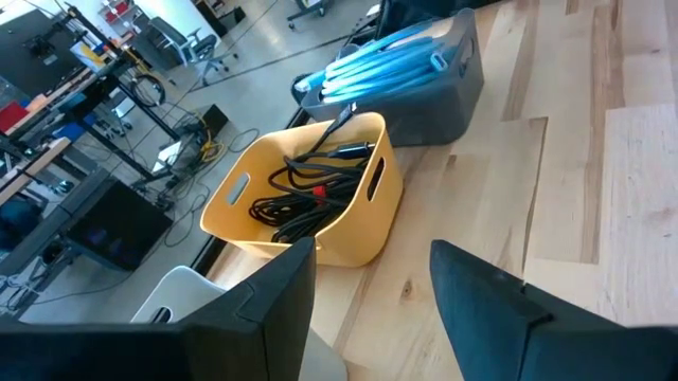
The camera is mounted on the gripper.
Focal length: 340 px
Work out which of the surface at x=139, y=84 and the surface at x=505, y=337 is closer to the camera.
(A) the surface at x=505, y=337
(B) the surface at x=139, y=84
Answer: (A) the surface at x=505, y=337
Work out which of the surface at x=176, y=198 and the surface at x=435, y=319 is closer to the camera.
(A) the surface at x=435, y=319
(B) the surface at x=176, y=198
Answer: (A) the surface at x=435, y=319
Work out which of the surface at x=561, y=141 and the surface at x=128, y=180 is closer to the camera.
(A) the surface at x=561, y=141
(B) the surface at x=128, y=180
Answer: (A) the surface at x=561, y=141
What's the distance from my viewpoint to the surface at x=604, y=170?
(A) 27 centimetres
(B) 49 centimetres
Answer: (A) 27 centimetres
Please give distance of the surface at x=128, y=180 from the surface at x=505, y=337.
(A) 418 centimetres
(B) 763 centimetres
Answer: (A) 418 centimetres
